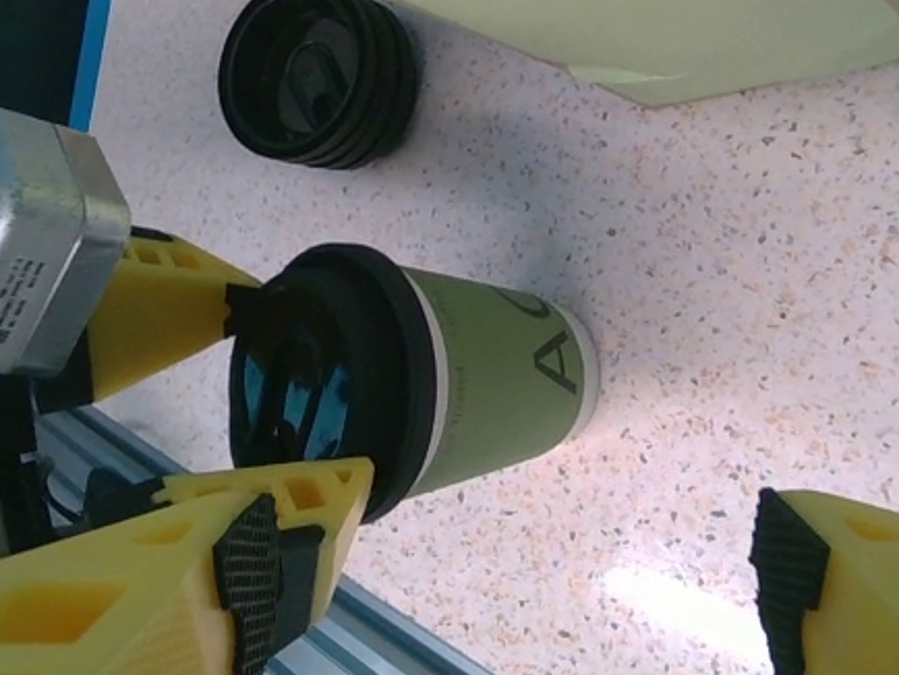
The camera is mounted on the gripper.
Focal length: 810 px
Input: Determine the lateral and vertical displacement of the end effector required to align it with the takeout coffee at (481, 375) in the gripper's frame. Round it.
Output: It's 1cm to the left and 8cm down in the gripper's frame.
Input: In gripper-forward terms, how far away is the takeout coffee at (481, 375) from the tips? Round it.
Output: Estimated 14cm.
